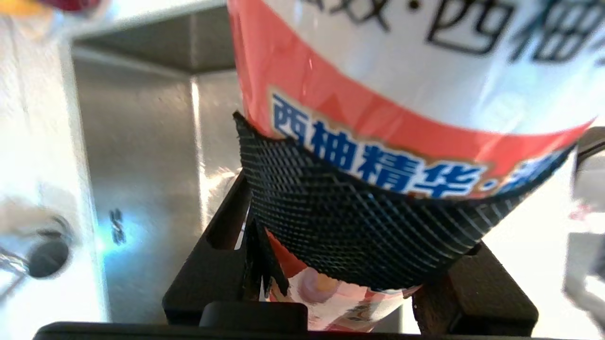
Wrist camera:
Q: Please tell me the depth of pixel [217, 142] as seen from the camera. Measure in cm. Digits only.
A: 55.0
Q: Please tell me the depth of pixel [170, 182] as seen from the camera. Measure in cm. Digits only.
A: 51.2
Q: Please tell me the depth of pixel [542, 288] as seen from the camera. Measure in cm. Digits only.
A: 20.9
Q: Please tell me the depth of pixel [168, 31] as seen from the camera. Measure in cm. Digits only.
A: 34.0
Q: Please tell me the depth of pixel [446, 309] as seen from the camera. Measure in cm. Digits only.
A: 7.7
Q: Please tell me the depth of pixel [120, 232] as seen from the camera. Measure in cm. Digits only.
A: 43.9
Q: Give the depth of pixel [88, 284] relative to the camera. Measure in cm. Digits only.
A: 42.0
